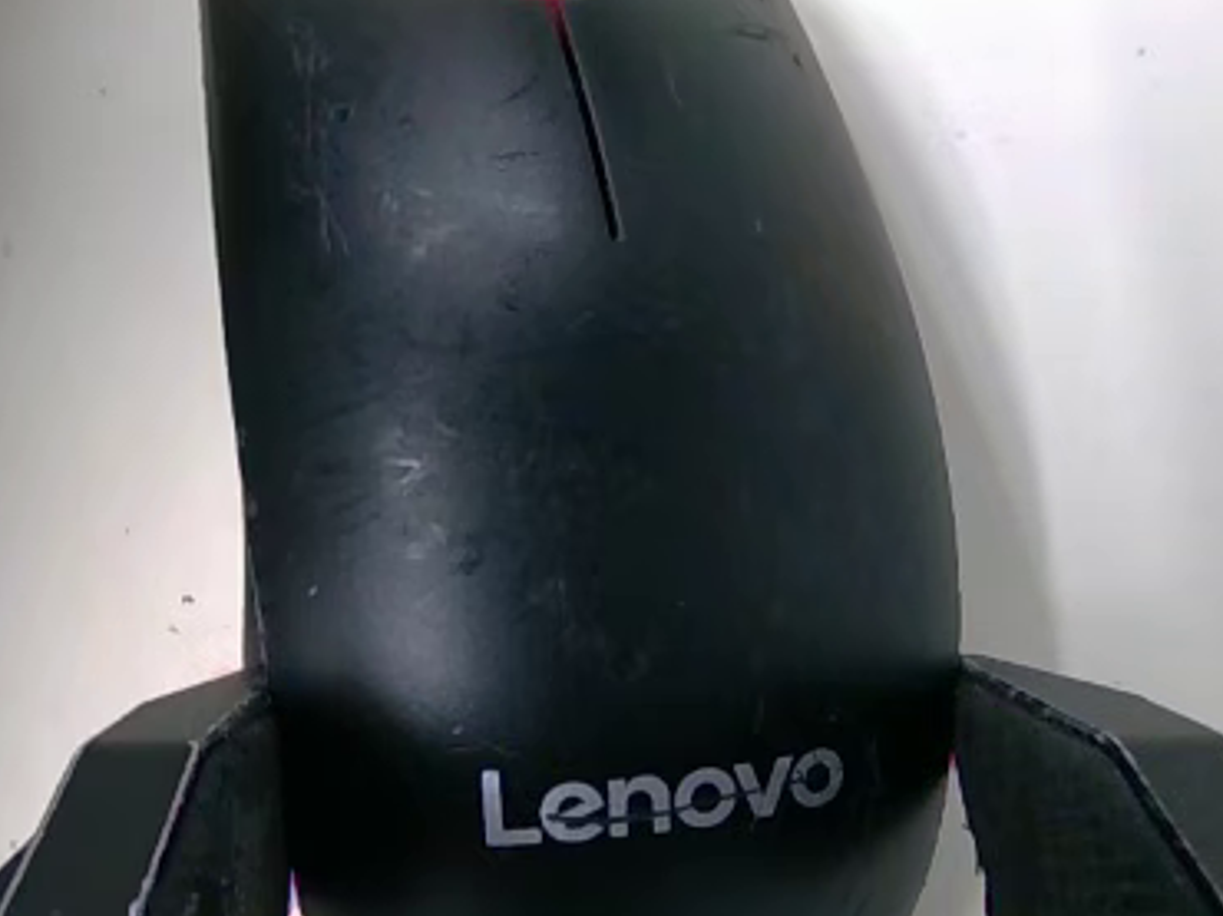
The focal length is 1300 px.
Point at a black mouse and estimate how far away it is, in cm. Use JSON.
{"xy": [606, 603], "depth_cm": 9.5}
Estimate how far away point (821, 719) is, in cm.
9.7
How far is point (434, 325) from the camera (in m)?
0.10
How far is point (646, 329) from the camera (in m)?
0.10
